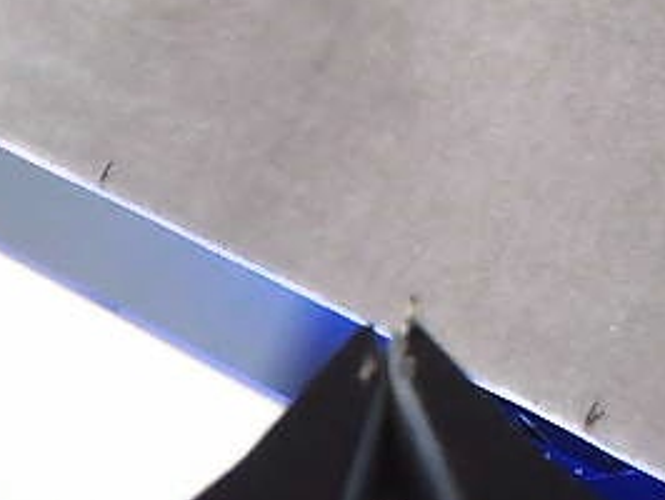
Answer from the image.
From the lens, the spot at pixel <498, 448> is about 3.9 in away.
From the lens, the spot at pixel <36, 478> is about 17.8 in away.
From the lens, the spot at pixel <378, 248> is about 16.1 in away.
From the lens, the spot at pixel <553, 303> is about 14.9 in away.
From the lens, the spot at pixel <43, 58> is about 19.3 in away.
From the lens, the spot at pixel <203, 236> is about 17.3 in away.
